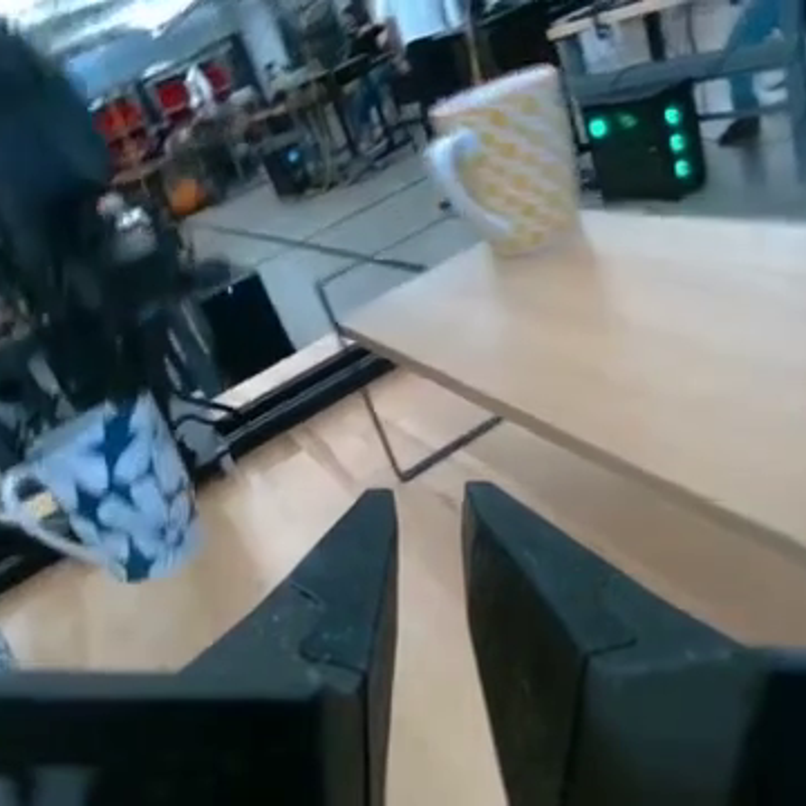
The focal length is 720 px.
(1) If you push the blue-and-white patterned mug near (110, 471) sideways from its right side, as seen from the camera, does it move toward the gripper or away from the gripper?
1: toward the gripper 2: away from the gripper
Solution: 2
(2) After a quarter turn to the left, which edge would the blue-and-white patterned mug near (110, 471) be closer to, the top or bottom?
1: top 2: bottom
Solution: 2
